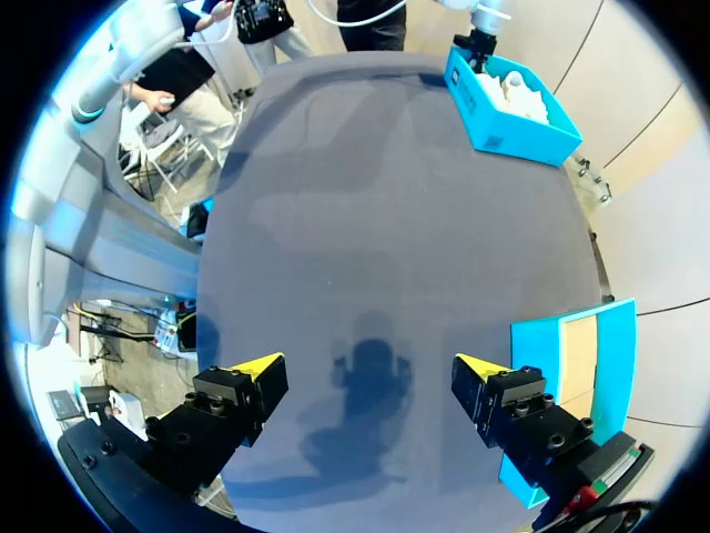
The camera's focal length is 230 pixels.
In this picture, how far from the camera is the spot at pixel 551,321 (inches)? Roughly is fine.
The spot at pixel 551,321 sits about 10 inches away.
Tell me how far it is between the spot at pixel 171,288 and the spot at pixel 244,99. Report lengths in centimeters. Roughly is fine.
212 centimeters
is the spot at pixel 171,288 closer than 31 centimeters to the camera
no
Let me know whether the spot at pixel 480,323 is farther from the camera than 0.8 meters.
no
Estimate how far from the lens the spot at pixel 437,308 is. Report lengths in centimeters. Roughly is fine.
About 40 centimeters from the camera.
